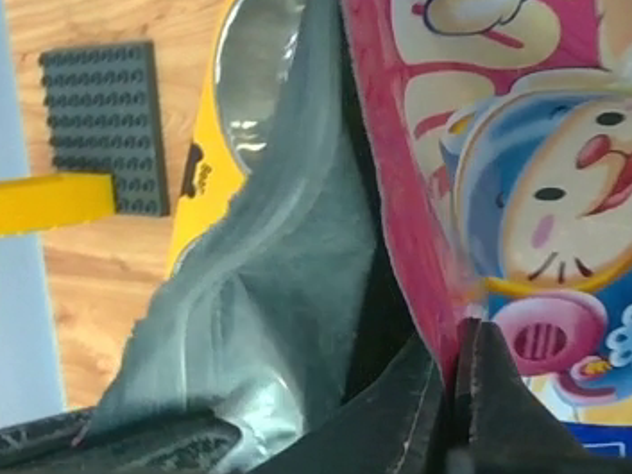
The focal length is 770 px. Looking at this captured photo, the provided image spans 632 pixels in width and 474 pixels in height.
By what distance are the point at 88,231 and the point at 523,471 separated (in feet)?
2.251

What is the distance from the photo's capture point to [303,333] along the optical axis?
148mm

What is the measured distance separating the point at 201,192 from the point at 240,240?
376 millimetres

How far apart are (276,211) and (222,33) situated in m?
0.360

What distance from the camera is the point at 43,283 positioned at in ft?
2.721

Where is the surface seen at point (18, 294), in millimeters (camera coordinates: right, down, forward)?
(-278, 56, 814)

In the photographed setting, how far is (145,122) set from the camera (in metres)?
0.608

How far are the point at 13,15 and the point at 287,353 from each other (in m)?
0.641

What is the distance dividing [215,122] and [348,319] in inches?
14.37

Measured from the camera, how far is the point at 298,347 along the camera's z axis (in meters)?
0.148

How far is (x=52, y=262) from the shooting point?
2.424ft

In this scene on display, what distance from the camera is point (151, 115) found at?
604mm

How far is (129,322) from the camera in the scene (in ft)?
2.227

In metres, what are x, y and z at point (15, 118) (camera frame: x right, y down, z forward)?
(-0.276, -0.112, 0.803)

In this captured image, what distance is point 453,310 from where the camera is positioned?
135mm

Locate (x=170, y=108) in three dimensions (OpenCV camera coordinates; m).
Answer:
(-0.101, -0.094, 0.595)

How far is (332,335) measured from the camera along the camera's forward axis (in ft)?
0.487

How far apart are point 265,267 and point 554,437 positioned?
74 mm
